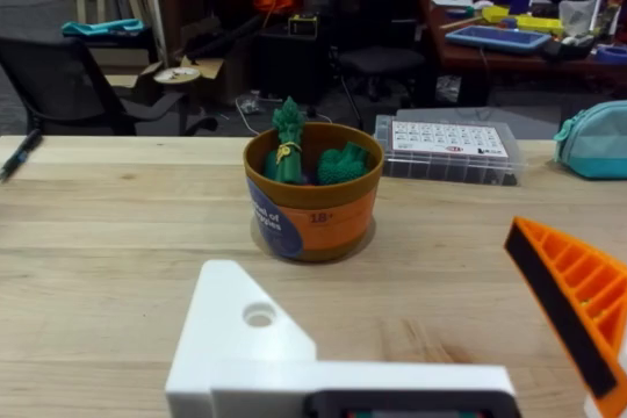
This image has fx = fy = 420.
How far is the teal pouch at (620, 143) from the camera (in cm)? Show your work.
True span ≈ 10.0 cm
Edges: (620, 101), (620, 178)
Span in the image = 178 - 101 = 77 px
Depth = focal length · true span / span in the image = 420 · 10.0 / 77 = 54.5 cm
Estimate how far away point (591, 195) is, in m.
0.539
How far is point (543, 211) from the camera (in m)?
0.510
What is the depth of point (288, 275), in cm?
41.8
